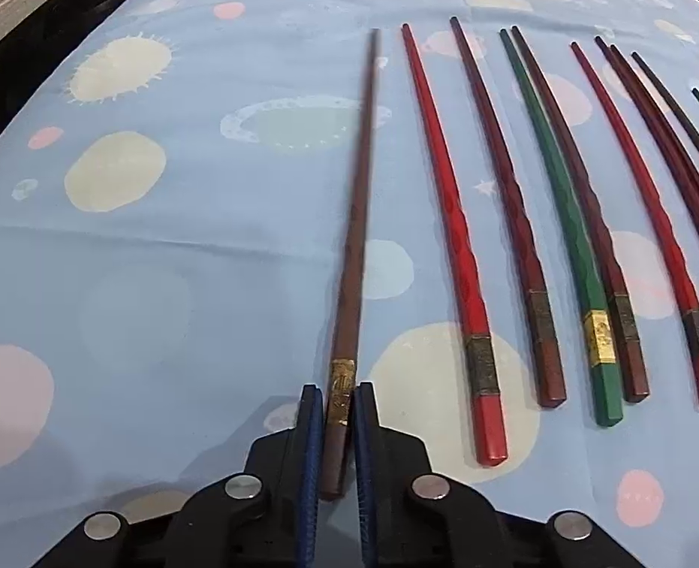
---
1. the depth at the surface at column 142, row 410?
12.7 centimeters
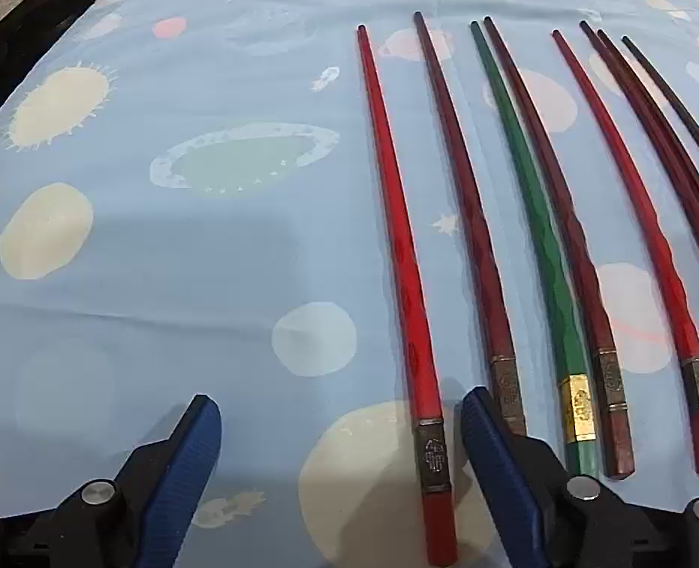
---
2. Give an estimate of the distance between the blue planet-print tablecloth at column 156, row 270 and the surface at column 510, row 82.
18.0 centimeters
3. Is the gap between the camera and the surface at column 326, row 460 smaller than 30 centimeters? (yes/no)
yes
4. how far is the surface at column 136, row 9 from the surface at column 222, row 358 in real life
26.3 centimeters
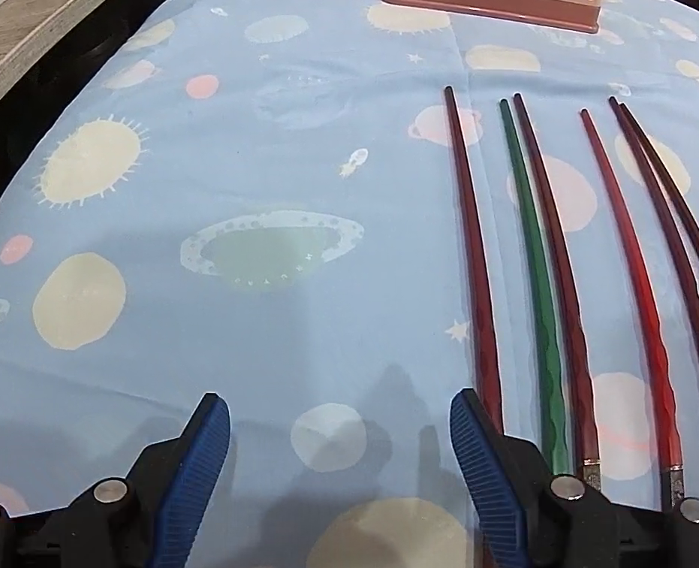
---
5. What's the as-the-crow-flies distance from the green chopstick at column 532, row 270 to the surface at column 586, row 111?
13.1 centimeters
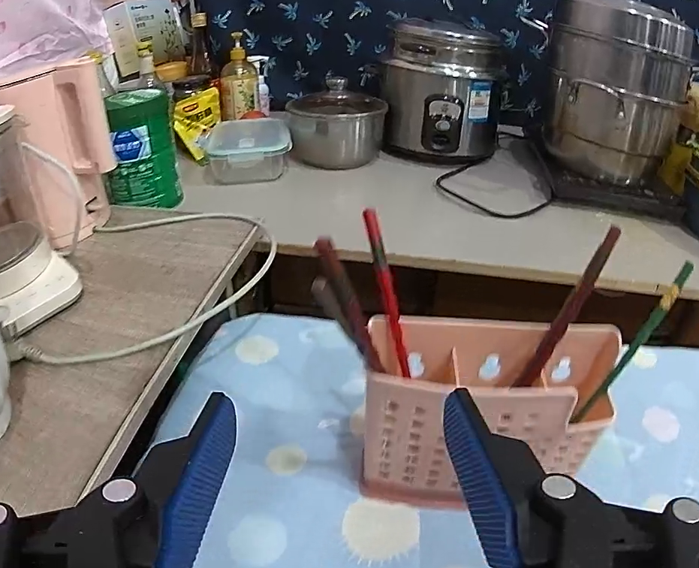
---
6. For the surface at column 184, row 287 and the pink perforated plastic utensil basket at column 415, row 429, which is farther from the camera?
the surface at column 184, row 287
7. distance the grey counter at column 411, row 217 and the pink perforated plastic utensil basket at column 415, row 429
43.5 centimeters
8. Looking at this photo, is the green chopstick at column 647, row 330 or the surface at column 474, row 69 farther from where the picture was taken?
the surface at column 474, row 69
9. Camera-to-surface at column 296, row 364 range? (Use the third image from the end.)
13.3 centimeters
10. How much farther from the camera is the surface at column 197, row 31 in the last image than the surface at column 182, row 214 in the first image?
70.3 centimeters
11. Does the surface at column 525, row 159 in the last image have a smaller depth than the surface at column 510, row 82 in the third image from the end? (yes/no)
no
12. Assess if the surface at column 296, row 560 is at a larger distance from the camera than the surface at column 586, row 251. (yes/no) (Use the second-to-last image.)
no
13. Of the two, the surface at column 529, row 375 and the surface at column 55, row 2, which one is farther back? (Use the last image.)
the surface at column 55, row 2
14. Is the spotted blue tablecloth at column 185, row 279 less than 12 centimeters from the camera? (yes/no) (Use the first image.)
no
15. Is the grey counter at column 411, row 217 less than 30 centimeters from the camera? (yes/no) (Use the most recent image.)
no
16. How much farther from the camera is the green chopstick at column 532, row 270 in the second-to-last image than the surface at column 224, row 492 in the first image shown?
10.6 centimeters
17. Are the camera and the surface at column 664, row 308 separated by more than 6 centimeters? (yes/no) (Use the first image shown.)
yes
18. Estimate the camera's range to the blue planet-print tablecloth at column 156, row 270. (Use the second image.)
14.8 centimeters
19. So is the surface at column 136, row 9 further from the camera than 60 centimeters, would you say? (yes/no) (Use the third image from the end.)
no
